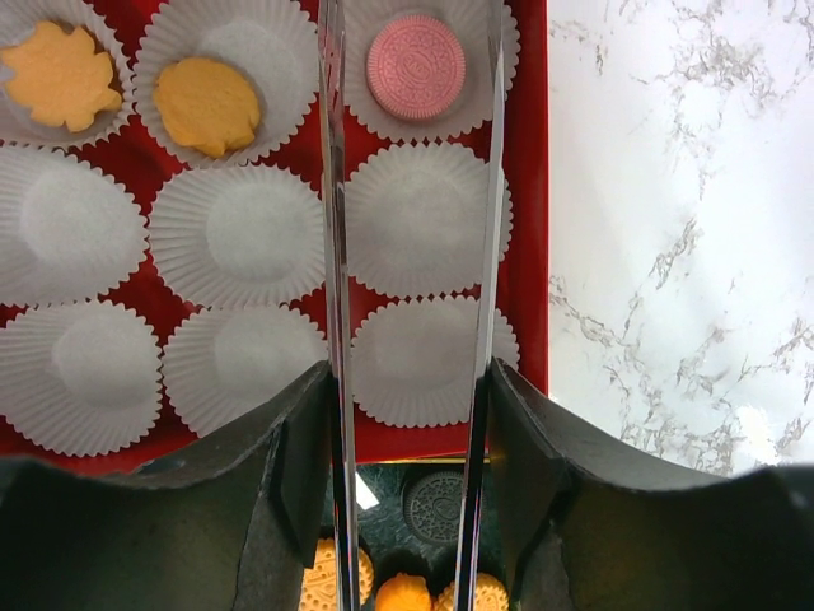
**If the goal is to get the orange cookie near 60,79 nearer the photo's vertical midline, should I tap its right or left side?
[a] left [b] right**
[a]

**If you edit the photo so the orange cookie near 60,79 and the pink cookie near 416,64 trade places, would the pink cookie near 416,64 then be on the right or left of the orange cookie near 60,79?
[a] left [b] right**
[a]

